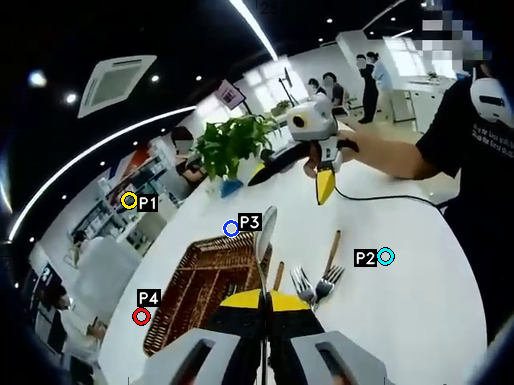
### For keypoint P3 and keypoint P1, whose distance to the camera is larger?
keypoint P1

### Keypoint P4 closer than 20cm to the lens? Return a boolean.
False

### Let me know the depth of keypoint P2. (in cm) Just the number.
22.1

